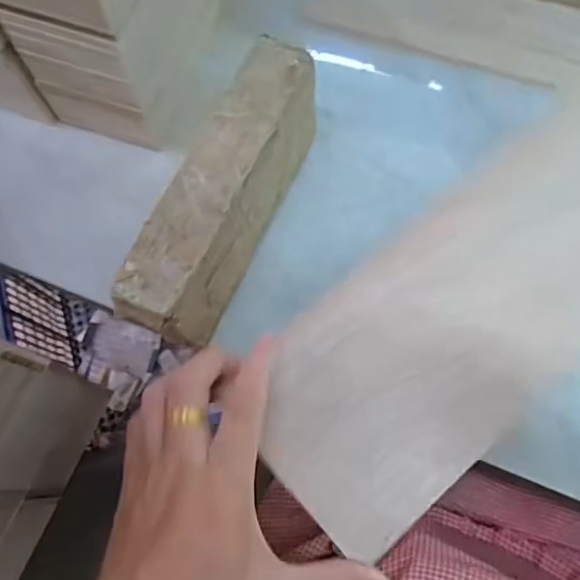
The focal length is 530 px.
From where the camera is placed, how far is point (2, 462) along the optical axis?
1.497 ft

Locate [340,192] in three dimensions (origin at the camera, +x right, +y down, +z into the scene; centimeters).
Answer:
(4.2, -8.1, 44.1)

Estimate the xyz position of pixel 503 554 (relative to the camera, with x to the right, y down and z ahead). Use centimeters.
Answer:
(17.8, 22.1, 44.8)

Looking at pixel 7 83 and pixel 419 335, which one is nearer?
pixel 419 335

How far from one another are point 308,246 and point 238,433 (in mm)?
202

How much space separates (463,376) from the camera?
305 mm

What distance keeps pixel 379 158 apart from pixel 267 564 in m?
0.32

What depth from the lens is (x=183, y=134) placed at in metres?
0.43

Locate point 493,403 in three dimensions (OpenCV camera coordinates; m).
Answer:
(0.116, 0.065, 0.305)

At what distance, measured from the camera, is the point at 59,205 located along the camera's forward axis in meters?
0.44

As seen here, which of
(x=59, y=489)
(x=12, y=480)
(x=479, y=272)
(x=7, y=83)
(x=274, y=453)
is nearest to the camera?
(x=274, y=453)

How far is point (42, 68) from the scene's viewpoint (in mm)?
392

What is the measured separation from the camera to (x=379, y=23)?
0.48 meters

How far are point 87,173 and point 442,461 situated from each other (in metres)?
0.35

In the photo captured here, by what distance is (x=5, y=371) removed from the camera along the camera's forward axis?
0.40m

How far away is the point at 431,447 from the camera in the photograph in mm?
296

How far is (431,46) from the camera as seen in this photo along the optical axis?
18.74 inches

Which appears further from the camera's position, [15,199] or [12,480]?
[12,480]

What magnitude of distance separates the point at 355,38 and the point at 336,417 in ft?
1.14

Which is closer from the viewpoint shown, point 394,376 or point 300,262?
point 394,376

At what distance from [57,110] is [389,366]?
344 millimetres

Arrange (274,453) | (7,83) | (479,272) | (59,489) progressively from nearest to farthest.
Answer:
(274,453)
(479,272)
(7,83)
(59,489)

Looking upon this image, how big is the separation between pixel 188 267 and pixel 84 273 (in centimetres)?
15.9
